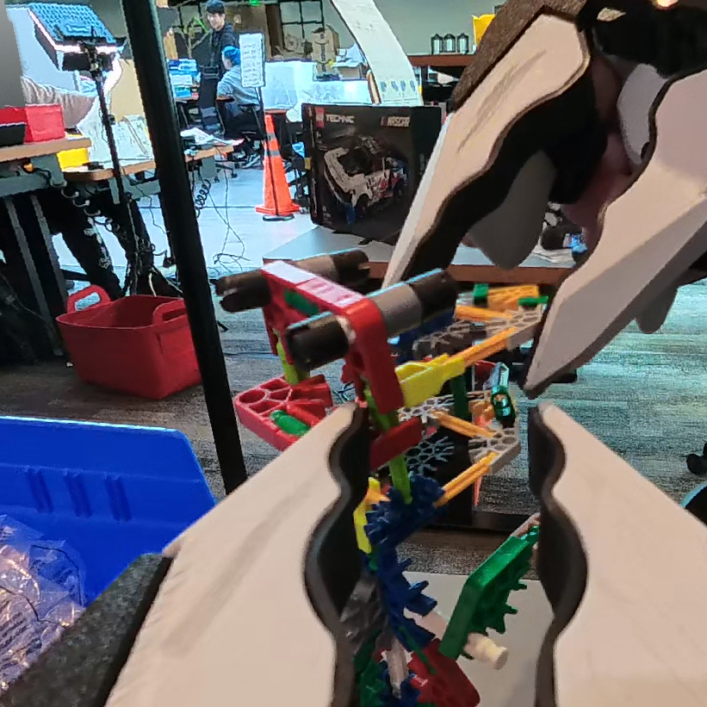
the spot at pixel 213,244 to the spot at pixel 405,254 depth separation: 473 centimetres.
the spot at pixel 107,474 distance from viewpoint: 37 centimetres.
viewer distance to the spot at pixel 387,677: 20 centimetres.
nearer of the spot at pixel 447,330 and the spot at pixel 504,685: The spot at pixel 447,330.
